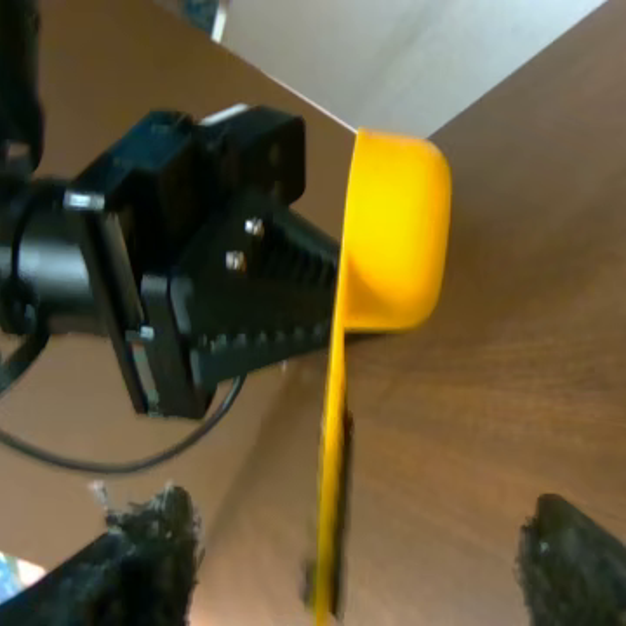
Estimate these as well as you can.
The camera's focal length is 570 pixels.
- Sideways and up-down adjustment to point the claw at the yellow scoop at (397, 199)?
- Right 0.3 inches, then up 1.4 inches.
- How much further along its pointing direction must the tool tip go to reach the level of the yellow scoop at (397, 199)?
- ~3.3 inches.
